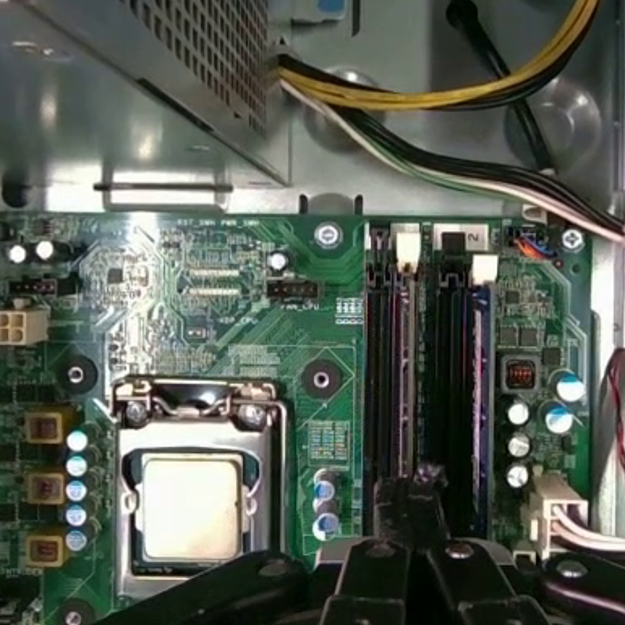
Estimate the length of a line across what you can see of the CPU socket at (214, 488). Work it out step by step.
True size ~ 4.9 cm
Edges: (117, 488), (285, 488)
Apparent size = 285 - 117 = 168 px
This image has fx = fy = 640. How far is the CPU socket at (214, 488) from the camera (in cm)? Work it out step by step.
Distance from the camera = focal length * true size / apparent size = 640 * 4.9 / 168 = 18.7 cm
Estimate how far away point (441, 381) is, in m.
0.18
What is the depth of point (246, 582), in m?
0.10
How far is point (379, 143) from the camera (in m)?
0.18
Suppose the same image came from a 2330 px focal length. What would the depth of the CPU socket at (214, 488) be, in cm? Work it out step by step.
Distance from the camera = focal length * true size / apparent size = 2330 * 4.9 / 168 = 68.0 cm
